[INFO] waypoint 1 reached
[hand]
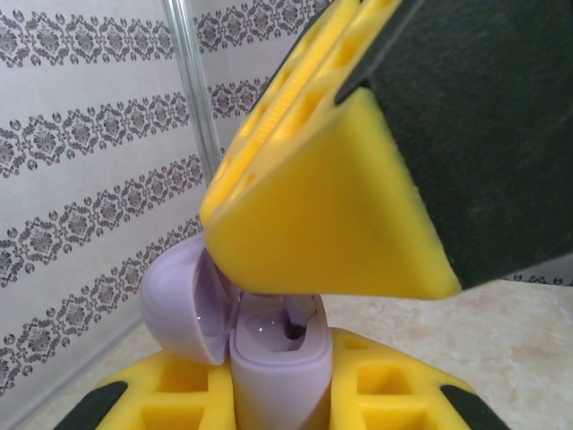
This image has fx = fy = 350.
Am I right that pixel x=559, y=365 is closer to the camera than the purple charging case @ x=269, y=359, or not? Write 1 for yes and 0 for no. 0
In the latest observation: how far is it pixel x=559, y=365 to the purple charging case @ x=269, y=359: ~51.9 centimeters
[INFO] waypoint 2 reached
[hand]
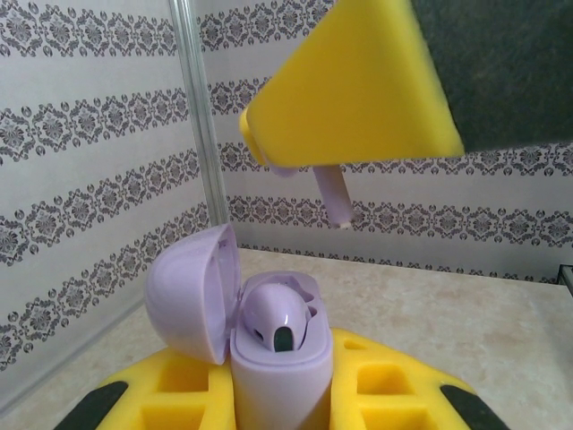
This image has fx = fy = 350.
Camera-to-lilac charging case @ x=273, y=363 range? ~6.0 centimeters
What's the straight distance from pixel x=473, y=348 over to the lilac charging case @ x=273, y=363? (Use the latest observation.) ~51.9 centimeters
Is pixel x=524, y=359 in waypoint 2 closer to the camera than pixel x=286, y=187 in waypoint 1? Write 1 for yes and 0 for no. 0
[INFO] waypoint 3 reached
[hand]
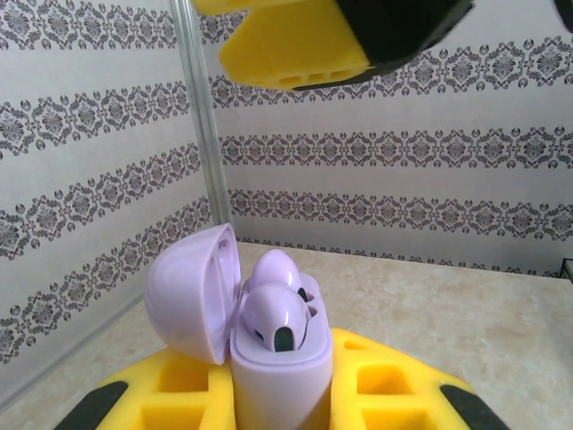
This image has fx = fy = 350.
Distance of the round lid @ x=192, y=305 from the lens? ~6.1 centimeters
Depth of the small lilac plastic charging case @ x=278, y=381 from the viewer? ~6.0 centimeters
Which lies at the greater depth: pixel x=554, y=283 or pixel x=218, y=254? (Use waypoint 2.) pixel x=554, y=283
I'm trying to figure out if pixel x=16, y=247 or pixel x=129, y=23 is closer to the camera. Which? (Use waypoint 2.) pixel x=16, y=247
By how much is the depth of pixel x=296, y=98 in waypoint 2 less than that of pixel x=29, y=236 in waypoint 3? 44.1 centimeters
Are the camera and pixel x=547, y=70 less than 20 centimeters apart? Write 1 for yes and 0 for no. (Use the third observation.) 0
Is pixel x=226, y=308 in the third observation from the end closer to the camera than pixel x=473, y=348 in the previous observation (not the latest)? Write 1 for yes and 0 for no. 1
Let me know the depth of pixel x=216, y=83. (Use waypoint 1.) ~74.7 centimeters
